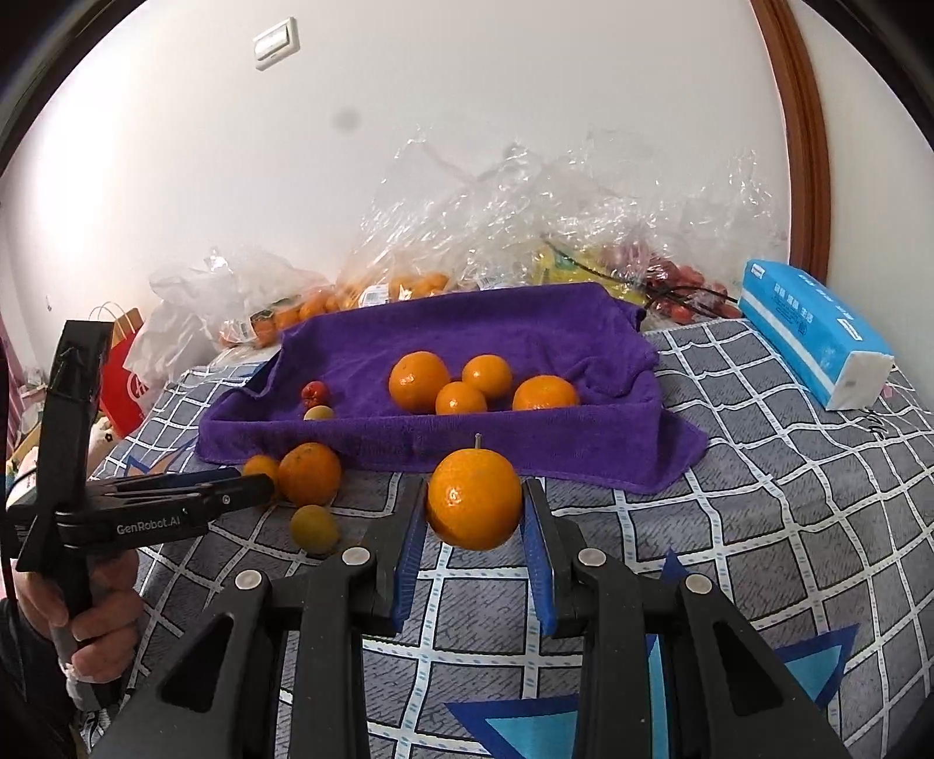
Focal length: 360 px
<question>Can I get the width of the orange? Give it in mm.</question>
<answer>29 millimeters</answer>
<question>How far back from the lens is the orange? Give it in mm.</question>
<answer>100 millimeters</answer>
